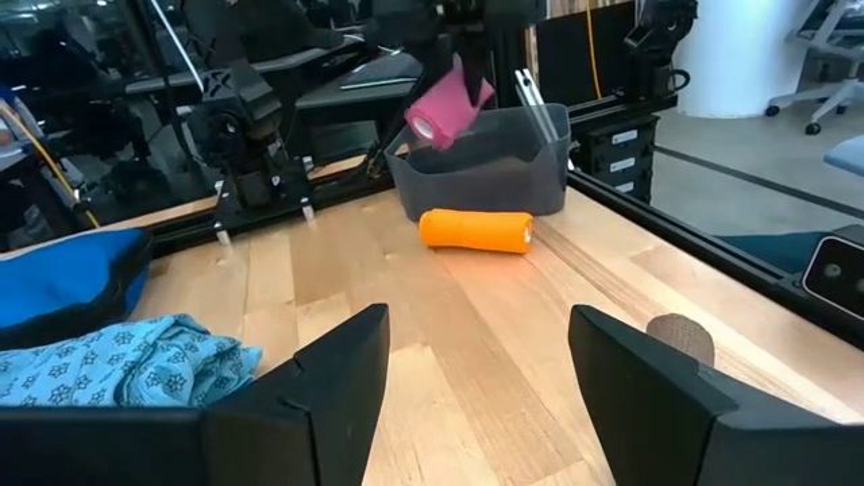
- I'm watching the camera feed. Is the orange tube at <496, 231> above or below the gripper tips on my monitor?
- Above.
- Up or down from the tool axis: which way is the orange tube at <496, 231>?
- Down.
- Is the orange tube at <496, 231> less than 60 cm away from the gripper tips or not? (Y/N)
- Y.
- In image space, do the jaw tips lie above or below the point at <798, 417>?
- Above.
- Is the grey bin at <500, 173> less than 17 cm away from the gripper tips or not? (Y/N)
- N.
